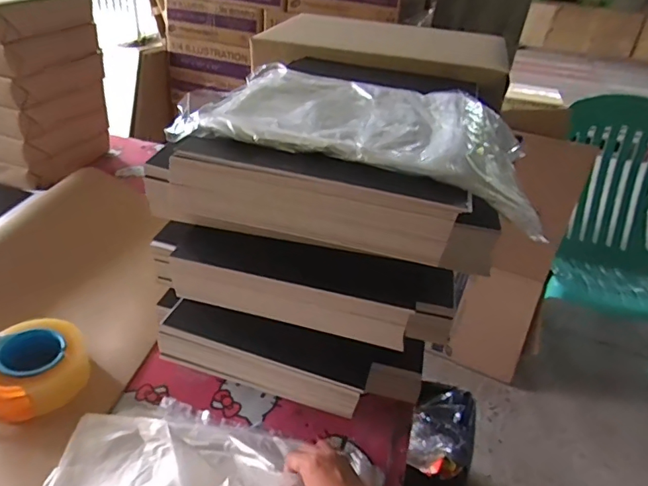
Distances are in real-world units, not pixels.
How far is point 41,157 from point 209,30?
1.033 m

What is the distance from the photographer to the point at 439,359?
1811 millimetres

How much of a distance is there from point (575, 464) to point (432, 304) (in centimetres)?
133.1

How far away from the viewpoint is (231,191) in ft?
1.378

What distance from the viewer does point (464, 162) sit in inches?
16.39

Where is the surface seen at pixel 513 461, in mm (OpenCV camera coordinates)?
(582, 674, 1496)

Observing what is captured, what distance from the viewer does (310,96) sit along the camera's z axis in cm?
54.6

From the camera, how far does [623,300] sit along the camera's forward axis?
1698mm

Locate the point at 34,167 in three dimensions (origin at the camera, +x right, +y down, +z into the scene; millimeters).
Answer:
(-605, -157, 958)

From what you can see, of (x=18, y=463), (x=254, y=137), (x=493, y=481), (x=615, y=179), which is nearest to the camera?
(x=254, y=137)

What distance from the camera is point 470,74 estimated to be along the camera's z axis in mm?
664

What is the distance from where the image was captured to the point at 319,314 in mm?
488

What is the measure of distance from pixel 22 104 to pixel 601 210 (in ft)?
6.888

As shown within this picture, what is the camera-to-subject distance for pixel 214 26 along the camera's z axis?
1761 millimetres

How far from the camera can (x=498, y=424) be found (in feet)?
5.306

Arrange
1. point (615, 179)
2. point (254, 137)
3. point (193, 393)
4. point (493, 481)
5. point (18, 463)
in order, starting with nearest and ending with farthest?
point (254, 137), point (18, 463), point (193, 393), point (493, 481), point (615, 179)

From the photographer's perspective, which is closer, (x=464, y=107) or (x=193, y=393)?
(x=464, y=107)

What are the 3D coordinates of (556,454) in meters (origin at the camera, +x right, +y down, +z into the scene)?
(0.739, 0.675, 1.553)

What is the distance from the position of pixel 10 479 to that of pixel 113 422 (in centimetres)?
11.6

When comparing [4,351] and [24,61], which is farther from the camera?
[24,61]

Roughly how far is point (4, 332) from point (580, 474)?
162.2cm

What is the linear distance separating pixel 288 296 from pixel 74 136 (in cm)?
83.2

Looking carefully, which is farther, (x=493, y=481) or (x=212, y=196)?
(x=493, y=481)
